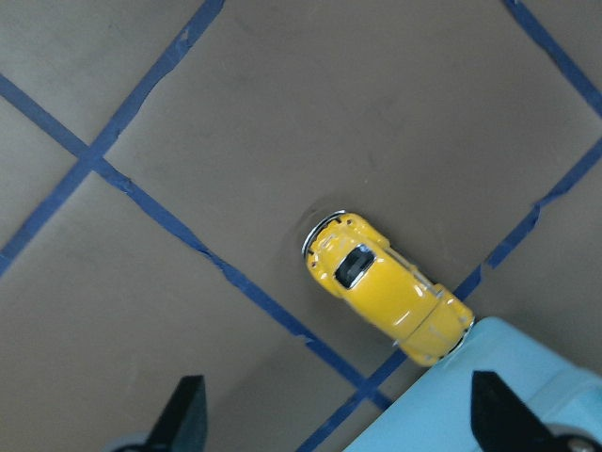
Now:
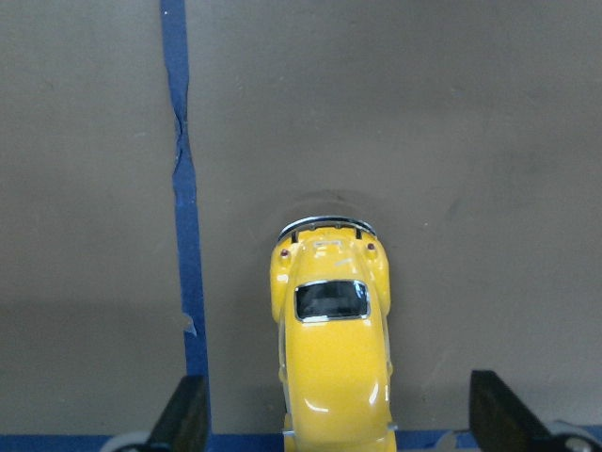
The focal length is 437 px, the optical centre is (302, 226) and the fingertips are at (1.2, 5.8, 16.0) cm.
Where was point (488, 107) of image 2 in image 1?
[337, 97]
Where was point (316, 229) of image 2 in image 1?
[317, 237]
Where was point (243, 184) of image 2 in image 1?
[261, 250]
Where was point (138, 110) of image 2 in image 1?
[182, 266]
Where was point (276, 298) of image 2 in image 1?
[329, 288]
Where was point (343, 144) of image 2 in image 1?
[290, 185]
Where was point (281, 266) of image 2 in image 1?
[318, 271]
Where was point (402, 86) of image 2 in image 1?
[288, 132]
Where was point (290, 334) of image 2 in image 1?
[351, 299]
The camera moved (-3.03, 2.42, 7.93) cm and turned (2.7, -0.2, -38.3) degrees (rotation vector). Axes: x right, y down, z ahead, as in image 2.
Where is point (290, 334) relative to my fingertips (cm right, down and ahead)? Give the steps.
In image 1: (351, 299)
Lens distortion: small
With the camera's turn undone = (351, 299) rotated by (-2.7, 0.2, 38.3) degrees = (290, 334)
Parallax in x = 290 − 290 = 0 px, too small to triangulate
Depth ≈ 15.8 cm
Right of the camera = (x − centre x) × depth ÷ focal length = (290 − 302) × 15.8 ÷ 437 = -0.4 cm
Down from the camera = (y − centre y) × depth ÷ focal length = (334 − 226) × 15.8 ÷ 437 = 3.9 cm
From the fingertips = (right, down, depth) − fingertips = (-0.4, 3.9, 15.8) − (1.2, 5.8, 16.0) = (-1.6, -1.9, -0.2) cm
Between the fingers? no
